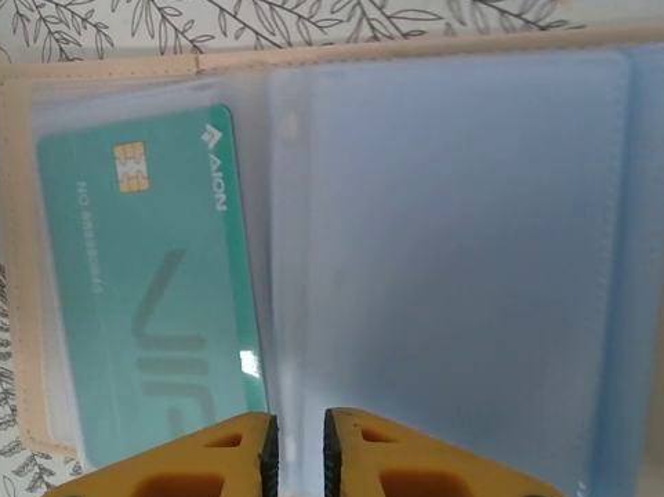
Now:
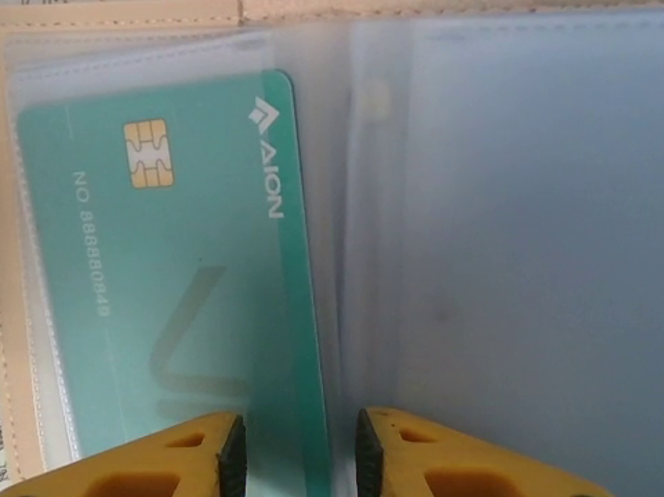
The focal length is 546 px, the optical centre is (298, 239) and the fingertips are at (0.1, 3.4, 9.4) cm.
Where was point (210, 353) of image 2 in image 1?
[175, 316]
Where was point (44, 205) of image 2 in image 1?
[55, 209]
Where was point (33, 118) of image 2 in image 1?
[49, 144]
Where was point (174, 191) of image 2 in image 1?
[150, 193]
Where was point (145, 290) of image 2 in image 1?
[128, 274]
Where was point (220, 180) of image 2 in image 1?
[181, 184]
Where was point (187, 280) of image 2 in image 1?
[159, 261]
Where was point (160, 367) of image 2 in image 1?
[139, 331]
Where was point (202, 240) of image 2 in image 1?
[169, 232]
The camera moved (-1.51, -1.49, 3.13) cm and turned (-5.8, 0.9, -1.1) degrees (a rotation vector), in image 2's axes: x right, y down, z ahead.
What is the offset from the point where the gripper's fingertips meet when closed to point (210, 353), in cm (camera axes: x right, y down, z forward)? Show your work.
In image 1: (175, 316)
Lens distortion: small
With the camera's turn undone = (175, 316) rotated by (5.8, -0.9, 1.1) degrees = (166, 258)
Disparity in y = 258 − 353 = -95 px
Pixels from centre = 258 − 239 = 19 px
Depth = (focal length × move down − pixels from centre × move ahead) ÷ disparity = (546 × (-1.49) − 19 × 3.13) ÷ (-95) = (-813.54 − 59.47) ÷ (-95) = -873.01 ÷ (-95) = 9.2 cm
Right of the camera = (x − centre x) × depth ÷ focal length = (210 − 298) × 9.2 ÷ 546 = -1.5 cm
Down from the camera = (y − centre y) × depth ÷ focal length = (353 − 239) × 9.2 ÷ 546 = 1.9 cm
Offset = (right, down, depth) − fingertips = (-1.5, 1.9, 9.2) − (0.1, 3.4, 9.4) = (-1.6, -1.5, -0.2) cm
Would the fingertips close on that exact spot? maybe
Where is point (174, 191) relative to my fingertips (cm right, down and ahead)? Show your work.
In image 1: (150, 193)
Lens distortion: small
With the camera's turn undone = (150, 193) rotated by (5.8, -0.9, 1.1) degrees = (140, 133)
Disparity in y = 133 − 191 = -58 px
Pixels from centre = 133 − 239 = -106 px
Depth = (focal length × move down − pixels from centre × move ahead) ÷ disparity = (546 × (-1.49) − (-106) × 3.13) ÷ (-58) = (-813.54 − (-331.78)) ÷ (-58) = -481.76 ÷ (-58) = 8.3 cm
Right of the camera = (x − centre x) × depth ÷ focal length = (174 − 298) × 8.3 ÷ 546 = -1.9 cm
Down from the camera = (y − centre y) × depth ÷ focal length = (191 − 239) × 8.3 ÷ 546 = -0.7 cm
Offset = (right, down, depth) − fingertips = (-1.9, -0.7, 8.3) − (0.1, 3.4, 9.4) = (-2.0, -4.1, -1.1) cm
Would the fingertips close on that exact spot? no
